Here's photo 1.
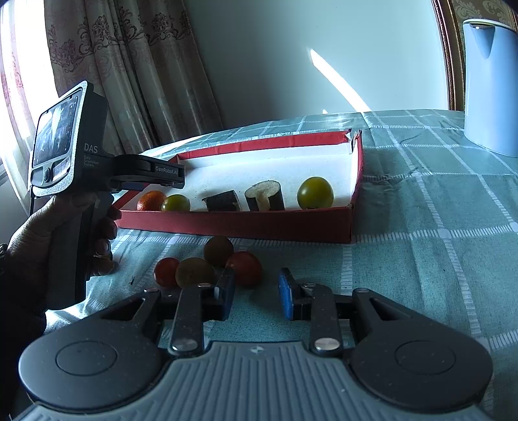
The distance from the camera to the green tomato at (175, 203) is 26.6 centimeters.
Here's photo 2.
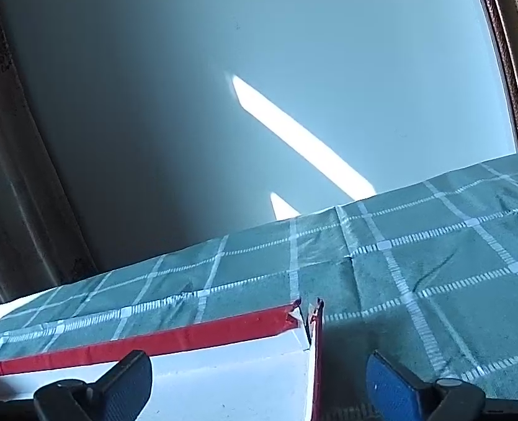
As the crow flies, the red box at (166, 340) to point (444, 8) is 86.9 centimeters.
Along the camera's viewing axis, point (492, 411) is 8.3 centimeters out.
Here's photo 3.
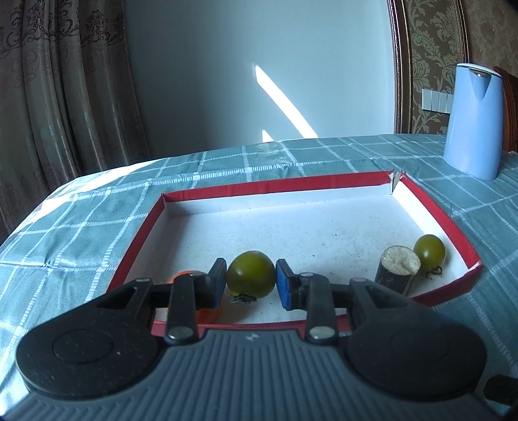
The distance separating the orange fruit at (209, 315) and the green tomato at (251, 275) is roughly 5.5 centimeters.
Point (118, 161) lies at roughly 103.6 centimeters from the camera.
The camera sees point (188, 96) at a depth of 103.5 centimeters.
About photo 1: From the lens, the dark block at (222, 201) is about 23.0 centimeters away.
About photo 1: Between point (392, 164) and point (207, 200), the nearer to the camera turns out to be point (207, 200).
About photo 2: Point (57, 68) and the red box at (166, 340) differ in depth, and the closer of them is the red box at (166, 340).
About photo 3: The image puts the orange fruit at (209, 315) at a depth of 16.0 centimeters.
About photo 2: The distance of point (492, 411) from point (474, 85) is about 95.2 centimeters.
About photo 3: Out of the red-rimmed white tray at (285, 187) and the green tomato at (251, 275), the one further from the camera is the red-rimmed white tray.
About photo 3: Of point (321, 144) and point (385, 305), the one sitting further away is point (321, 144).
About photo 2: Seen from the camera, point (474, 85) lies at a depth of 88.6 centimeters.
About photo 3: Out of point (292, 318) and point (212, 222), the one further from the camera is point (212, 222).
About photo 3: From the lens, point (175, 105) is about 106.6 centimeters away.
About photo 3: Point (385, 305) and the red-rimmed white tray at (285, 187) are 23.0 centimeters apart.
